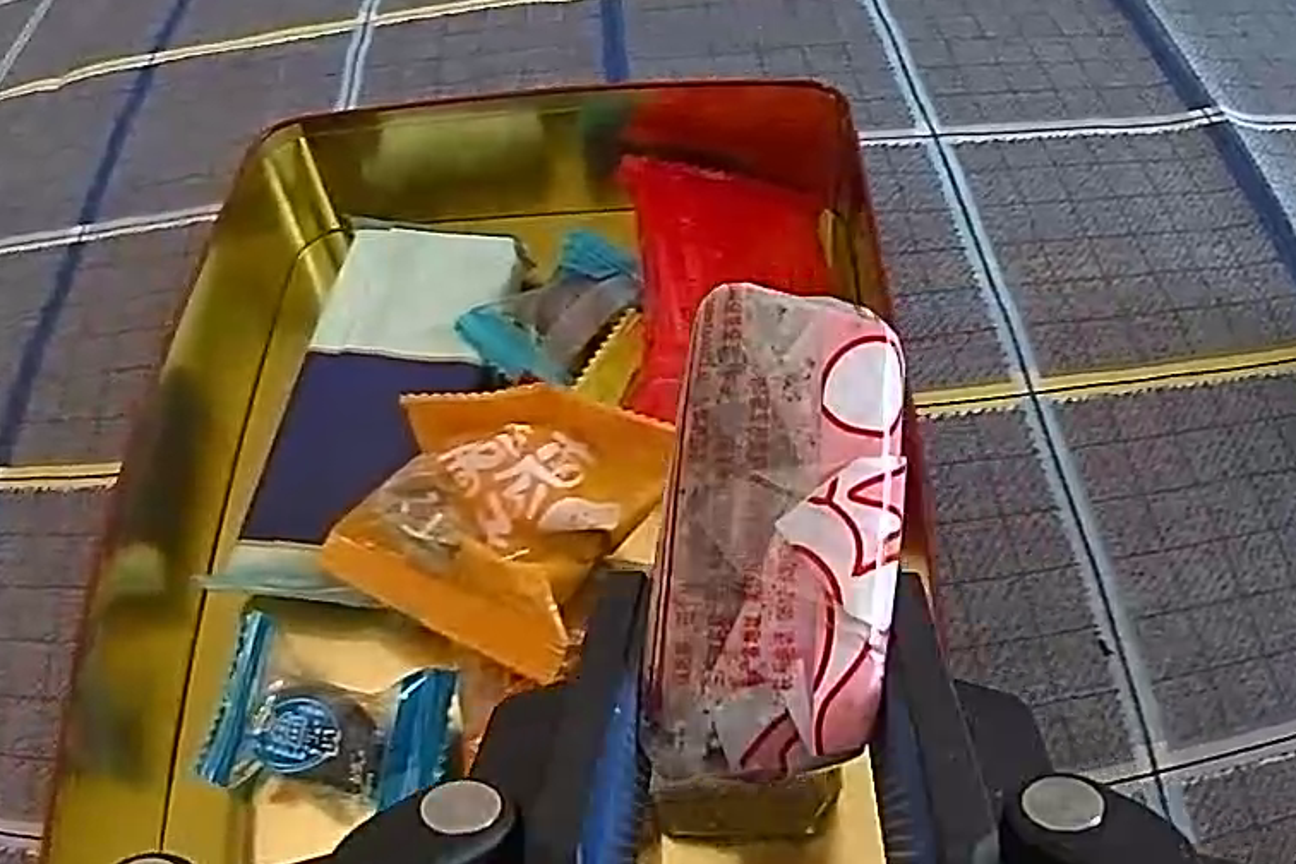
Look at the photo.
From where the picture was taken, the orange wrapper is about 21cm away.
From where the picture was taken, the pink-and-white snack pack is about 11cm away.
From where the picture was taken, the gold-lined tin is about 22cm away.
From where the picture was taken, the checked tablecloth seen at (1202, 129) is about 35cm away.
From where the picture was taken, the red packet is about 28cm away.
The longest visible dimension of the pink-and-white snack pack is 5cm.
